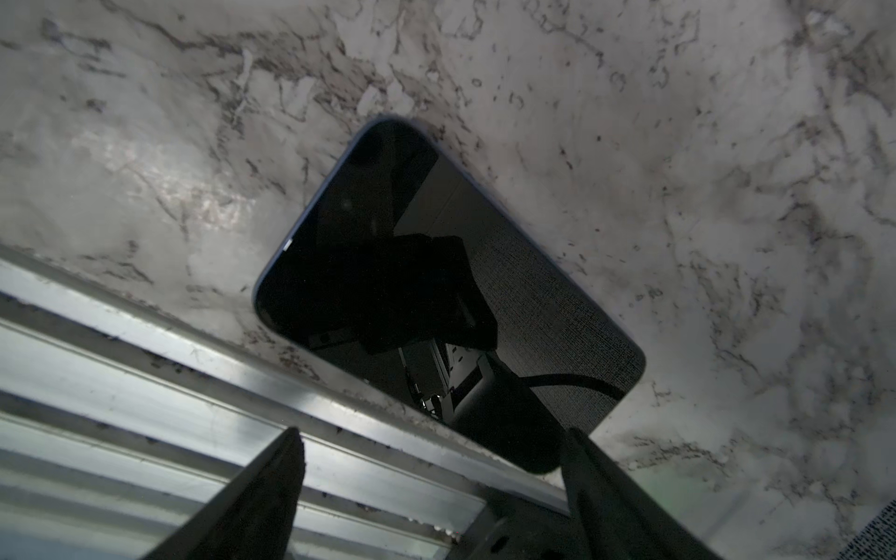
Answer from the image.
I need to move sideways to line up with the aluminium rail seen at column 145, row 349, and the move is 9.1 centimeters to the left.
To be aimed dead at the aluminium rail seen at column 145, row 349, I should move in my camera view up.
